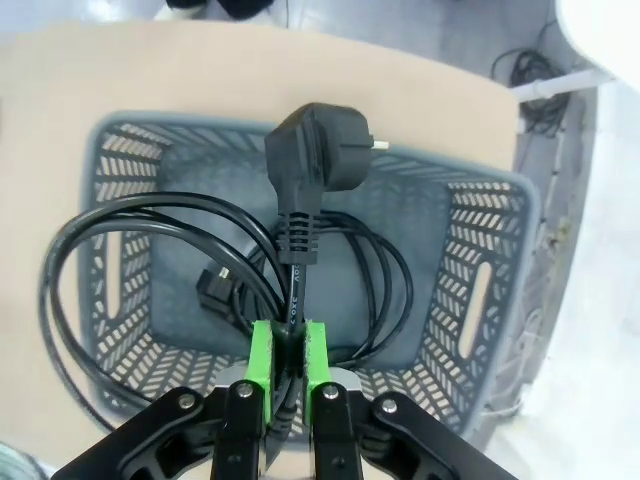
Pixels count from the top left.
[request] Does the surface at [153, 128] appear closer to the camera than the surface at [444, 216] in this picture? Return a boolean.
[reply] true
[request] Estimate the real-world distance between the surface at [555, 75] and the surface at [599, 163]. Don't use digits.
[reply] forty-one centimetres
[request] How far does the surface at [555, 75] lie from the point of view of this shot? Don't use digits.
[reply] one hundred twenty centimetres
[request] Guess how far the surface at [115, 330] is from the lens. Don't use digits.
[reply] twenty-six centimetres
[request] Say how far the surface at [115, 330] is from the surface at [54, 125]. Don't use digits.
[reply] twenty-two centimetres
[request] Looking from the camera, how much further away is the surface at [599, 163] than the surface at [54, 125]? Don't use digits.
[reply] eighty-seven centimetres
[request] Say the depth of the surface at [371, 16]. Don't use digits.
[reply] one hundred ten centimetres
